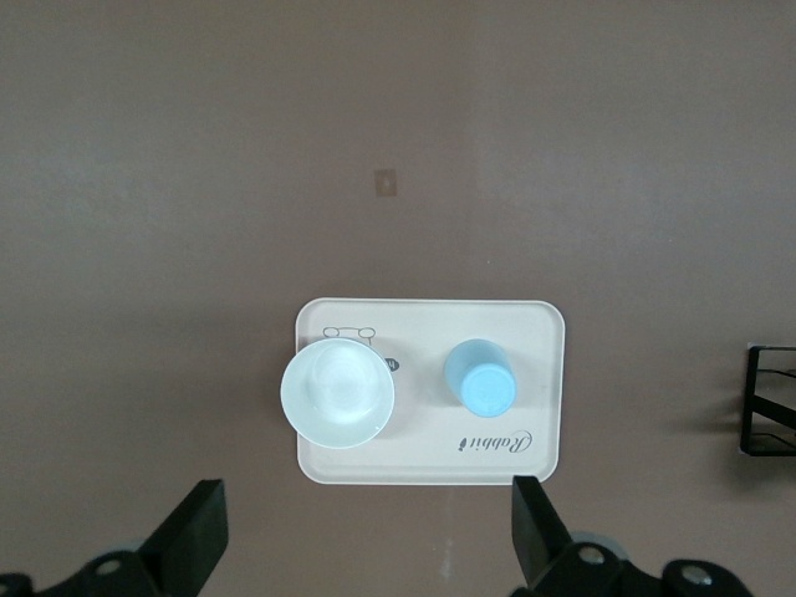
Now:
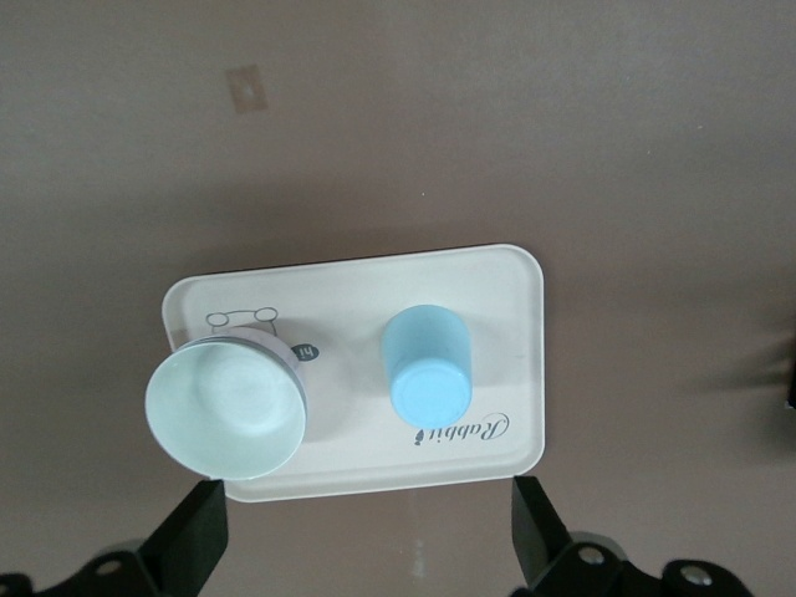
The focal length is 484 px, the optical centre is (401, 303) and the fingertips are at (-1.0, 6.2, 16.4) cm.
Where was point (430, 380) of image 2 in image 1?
[489, 377]
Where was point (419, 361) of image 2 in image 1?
[482, 365]
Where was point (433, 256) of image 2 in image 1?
[490, 304]
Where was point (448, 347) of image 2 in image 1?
[499, 362]
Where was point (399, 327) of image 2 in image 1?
[463, 350]
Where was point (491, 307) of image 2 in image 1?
[527, 346]
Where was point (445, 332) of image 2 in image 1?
[495, 355]
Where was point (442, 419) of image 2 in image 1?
[493, 409]
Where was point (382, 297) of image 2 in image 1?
[450, 330]
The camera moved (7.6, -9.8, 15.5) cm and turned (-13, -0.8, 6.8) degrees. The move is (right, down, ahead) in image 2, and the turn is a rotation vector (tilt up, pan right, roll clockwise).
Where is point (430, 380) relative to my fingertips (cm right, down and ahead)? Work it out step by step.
Same point in image 1: (489, 377)
Lens distortion: small
Without the rotation = (489, 377) rotated by (13, 0.8, -6.8) degrees = (497, 256)
Parallax in y = 256 - 380 = -124 px
Pixels from centre = 256 - 303 = -47 px
Depth = (focal length · move down - pixels from centre · move ahead) / parallax = (484 · (-9.8) - (-47) · 15.5) / (-124) = (-4743.2 - (-728.5)) / (-124) = -4014.7 / (-124) = 32.4 cm
Right of the camera = (x - centre x) · depth / focal length = (430 - 401) · 32.4 / 484 = 1.9 cm
Down from the camera = (y - centre y) · depth / focal length = (380 - 303) · 32.4 / 484 = 5.2 cm
Offset = (right, down, depth) - fingertips = (1.9, 5.2, 32.4) - (-1.0, 6.2, 16.4) = (2.9, -1.0, 16.0) cm
Would closing now pinch that exact spot? no
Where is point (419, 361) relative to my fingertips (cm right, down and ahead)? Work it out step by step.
Same point in image 1: (482, 365)
Lens distortion: small
Without the rotation = (482, 365) rotated by (13, 0.8, -6.8) degrees = (489, 244)
Parallax in y = 244 - 361 = -117 px
Pixels from centre = 244 - 303 = -59 px
Depth = (focal length · move down - pixels from centre · move ahead) / parallax = (484 · (-9.8) - (-59) · 15.5) / (-117) = (-4743.2 - (-914.5)) / (-117) = -3828.7 / (-117) = 32.7 cm
Right of the camera = (x - centre x) · depth / focal length = (419 - 401) · 32.7 / 484 = 1.2 cm
Down from the camera = (y - centre y) · depth / focal length = (361 - 303) · 32.7 / 484 = 3.9 cm
Offset = (right, down, depth) - fingertips = (1.2, 3.9, 32.7) - (-1.0, 6.2, 16.4) = (2.2, -2.3, 16.3) cm
Would closing now pinch that exact spot? no
